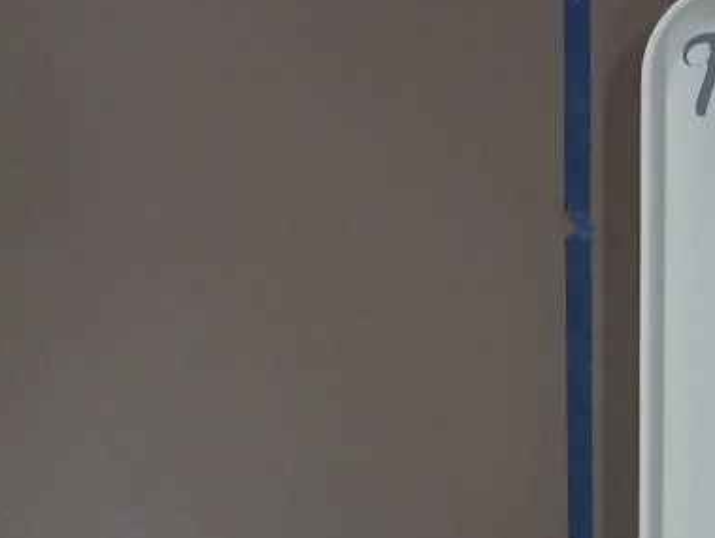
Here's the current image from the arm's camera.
Is the spot at (183, 133) at less than 70 cm from the camera? (Y/N)
Y
Quick one: depth of the spot at (666, 314) (centimeters)? Leave out the unit.
33
I'm wondering how far the spot at (315, 59) is from the spot at (183, 133). Give it in centimeters. Leave out the unit.
6
The spot at (465, 44) — depth (centimeters)? Leave out the unit.
33
Tell me the distance from the viewpoint to the spot at (178, 401). Give it in centimeters. Leave out the unit.
35
From the spot at (110, 314), how far is the spot at (666, 314) (centimeters)? Leave out the unit.
22
The spot at (110, 314) is how far from the camera (centimeters)? Leave out the unit.
35
